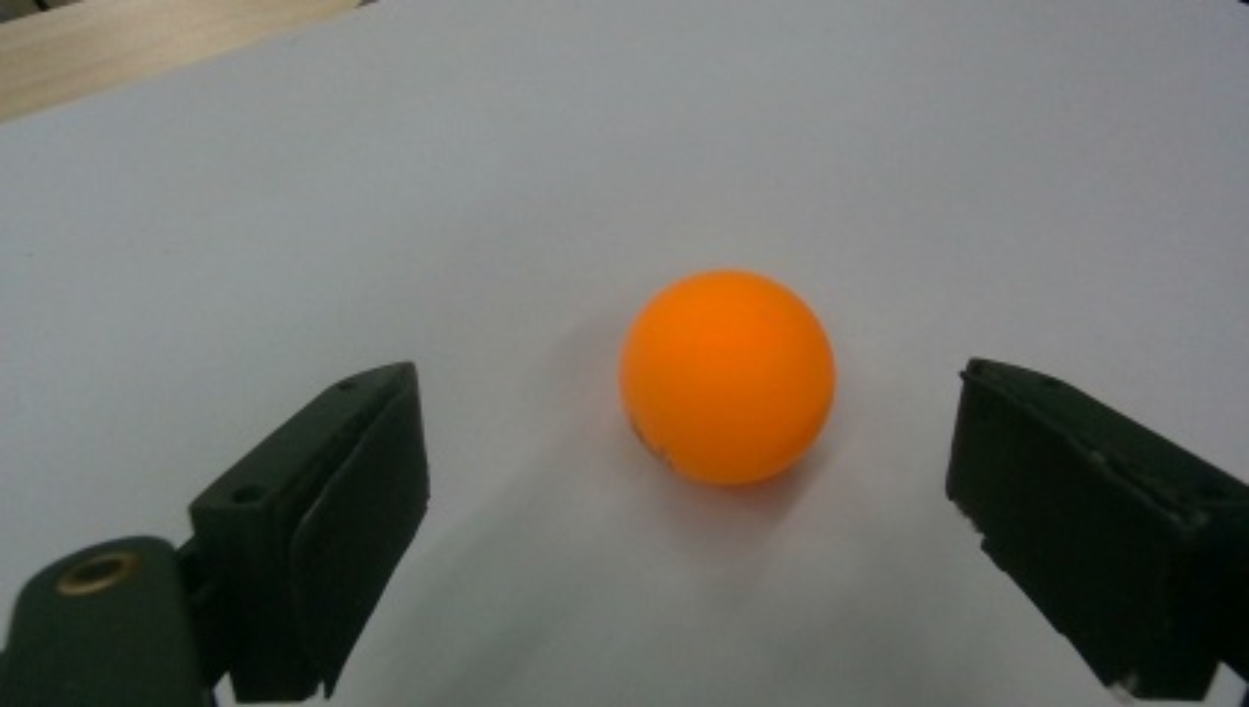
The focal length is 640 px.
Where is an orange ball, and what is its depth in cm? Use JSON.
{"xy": [726, 360], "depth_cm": 10.6}
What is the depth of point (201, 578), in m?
0.061
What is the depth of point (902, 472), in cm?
13.5
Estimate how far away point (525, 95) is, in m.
0.199
